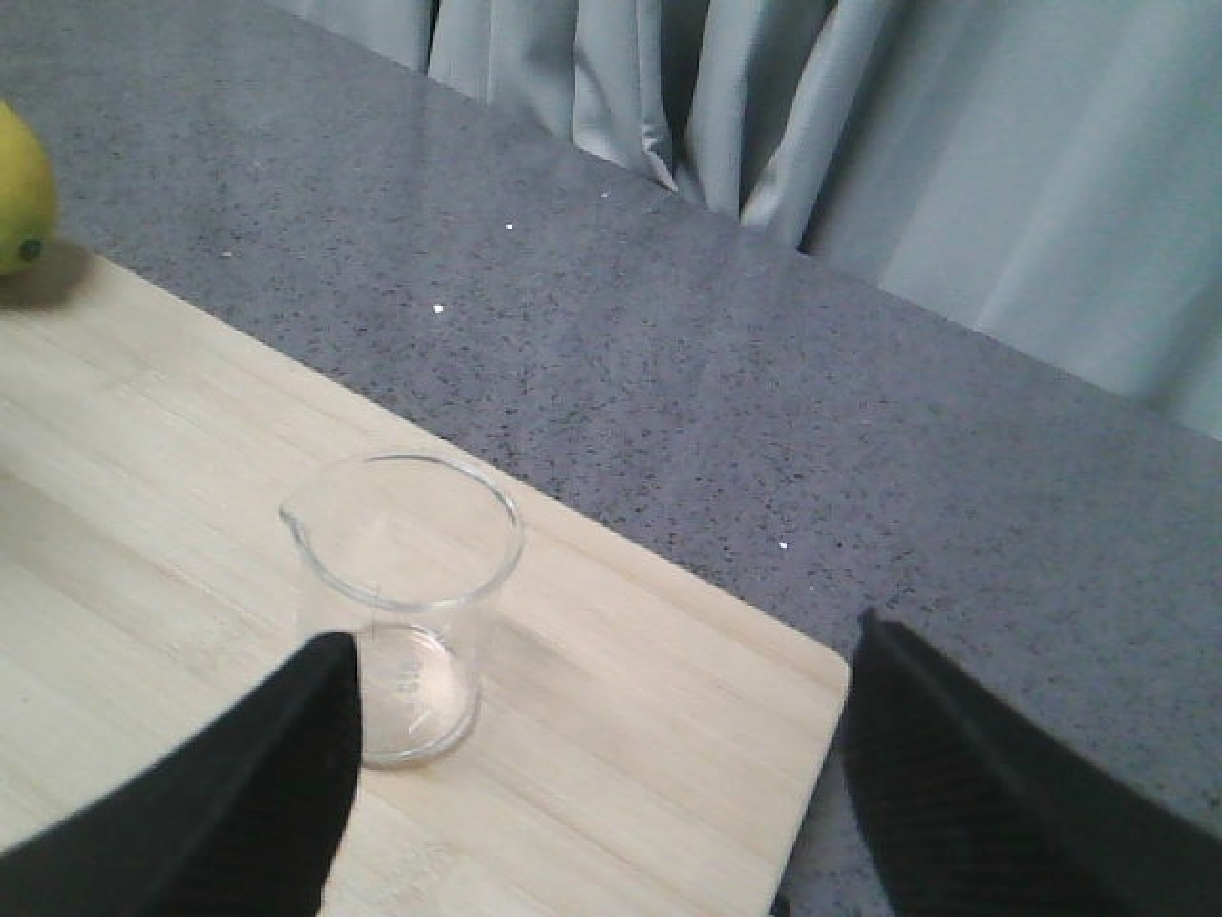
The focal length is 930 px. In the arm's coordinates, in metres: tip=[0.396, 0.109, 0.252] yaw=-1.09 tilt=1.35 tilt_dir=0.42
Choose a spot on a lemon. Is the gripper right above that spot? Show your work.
Lemon: pixel (27, 182)
Going straight down, the gripper lands: below the picture
Gap right in the picture ~ -0.184 m
Gap up in the picture ~ 0.231 m
Picture right, in the arm's axes = (cos(yaw), sin(yaw)) = (cos(-1.09), sin(-1.09)) = (0.462, -0.887)
Picture up, in the arm's axes = (-sin(yaw), cos(yaw)) = (0.887, 0.462)
Move = gap right * picture right + gap up * picture up = -0.184 * (0.462, -0.887) + 0.231 * (0.887, 0.462) = (0.120, 0.270) m
New position = tip + move = (0.396, 0.109) + (0.120, 0.270) = (0.516, 0.379) m
Distance to move = sqrt(0.120**2 + 0.270**2) = 0.295 m
Lined up (within 0.02 m)? 0.295 >= 0.02, so no
